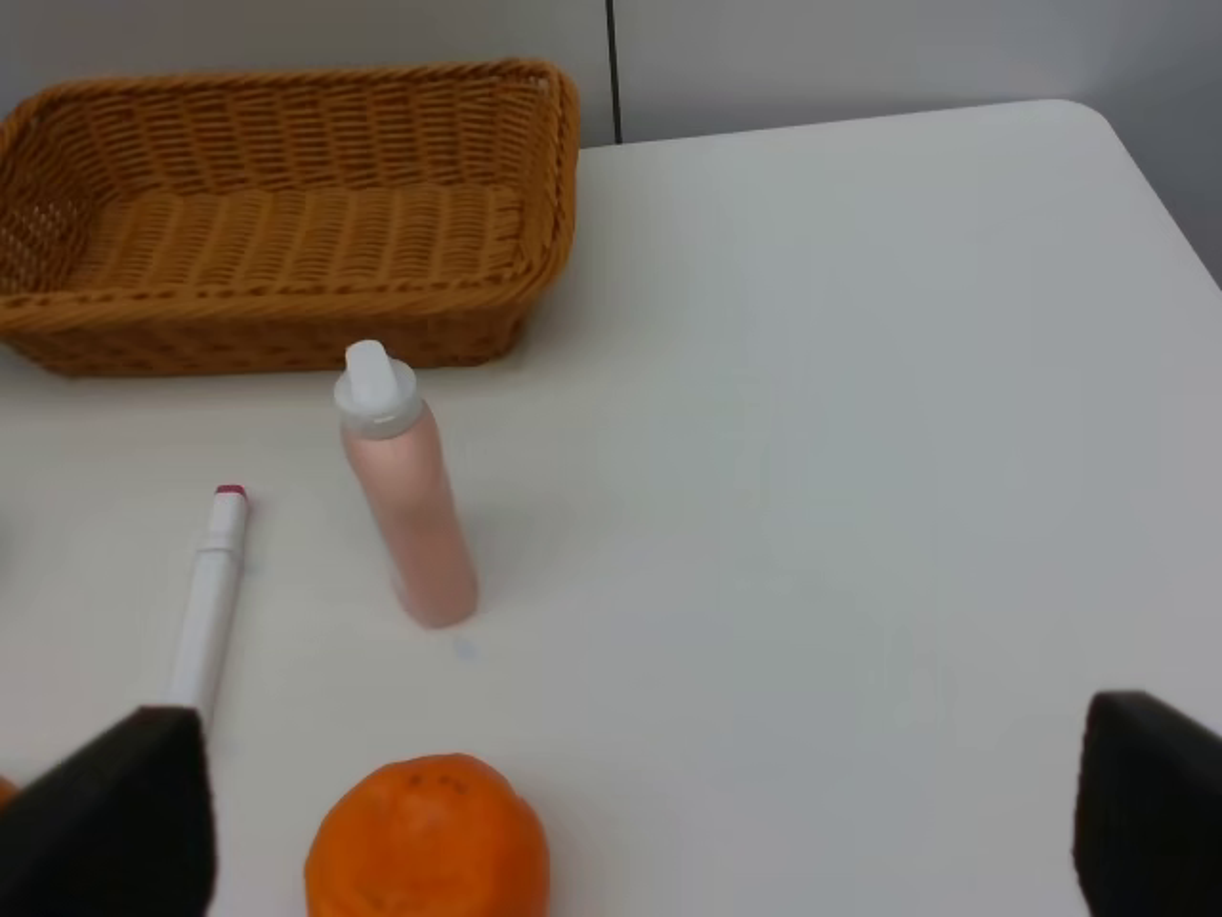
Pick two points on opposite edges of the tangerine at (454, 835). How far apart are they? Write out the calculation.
Physical span ≈ 6.9 cm
Opposite edges: (316, 835), (545, 835)
Span in pixels = 545 - 316 = 229 px
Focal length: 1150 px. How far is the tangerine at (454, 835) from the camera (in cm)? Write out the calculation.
Distance = focal length × physical span / span in pixels = 1150 × 6.9 / 229 = 34.7 cm
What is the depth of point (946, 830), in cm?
38.4
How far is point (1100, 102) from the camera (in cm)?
70.7
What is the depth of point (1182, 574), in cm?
44.5
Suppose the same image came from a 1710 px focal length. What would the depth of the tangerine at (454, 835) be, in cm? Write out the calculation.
Distance = focal length × physical span / span in pixels = 1710 × 6.9 / 229 = 51.5 cm
